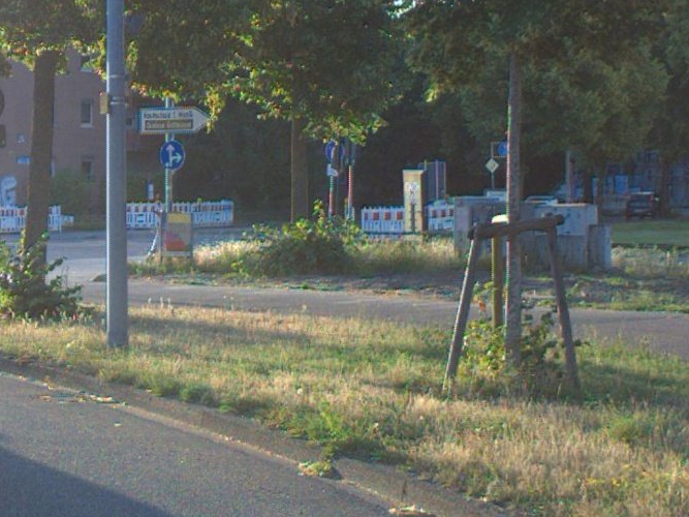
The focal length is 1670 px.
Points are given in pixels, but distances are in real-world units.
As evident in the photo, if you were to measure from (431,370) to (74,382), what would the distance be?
2974 mm

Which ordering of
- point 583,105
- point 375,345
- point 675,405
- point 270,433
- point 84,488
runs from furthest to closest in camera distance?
point 583,105 → point 375,345 → point 675,405 → point 270,433 → point 84,488

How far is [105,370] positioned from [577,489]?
5.96m

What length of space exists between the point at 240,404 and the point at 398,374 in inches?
68.7

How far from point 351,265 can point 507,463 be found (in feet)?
74.6

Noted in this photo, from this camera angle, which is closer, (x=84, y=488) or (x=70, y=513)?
(x=70, y=513)

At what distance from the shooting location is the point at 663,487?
8310mm

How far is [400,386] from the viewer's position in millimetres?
12321

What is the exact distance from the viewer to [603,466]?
347 inches

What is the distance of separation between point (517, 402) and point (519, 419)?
3.23ft

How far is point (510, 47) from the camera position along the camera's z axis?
1197 cm

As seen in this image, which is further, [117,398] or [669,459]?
[117,398]

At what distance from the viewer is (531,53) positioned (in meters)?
12.4

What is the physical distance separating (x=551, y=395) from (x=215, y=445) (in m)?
2.56

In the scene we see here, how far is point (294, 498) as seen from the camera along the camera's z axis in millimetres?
8589

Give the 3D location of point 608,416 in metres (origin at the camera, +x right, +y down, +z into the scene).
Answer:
(1.63, 0.93, 10.81)

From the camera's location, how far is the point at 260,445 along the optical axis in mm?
10586

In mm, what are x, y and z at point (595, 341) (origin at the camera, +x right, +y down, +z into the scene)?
(2215, 705, 15433)

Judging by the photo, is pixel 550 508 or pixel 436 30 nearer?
pixel 550 508

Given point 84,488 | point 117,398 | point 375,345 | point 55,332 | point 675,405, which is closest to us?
point 84,488

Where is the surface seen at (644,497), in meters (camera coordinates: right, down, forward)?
(1.37, 1.05, 8.07)

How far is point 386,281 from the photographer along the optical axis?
2687 centimetres

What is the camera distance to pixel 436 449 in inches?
371
